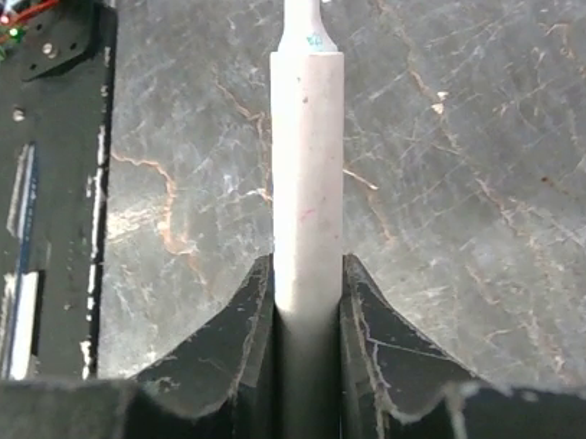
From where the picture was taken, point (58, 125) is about 43.6 centimeters away.
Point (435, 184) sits 28.3 centimeters from the camera.
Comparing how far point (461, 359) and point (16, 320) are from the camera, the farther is point (16, 320).
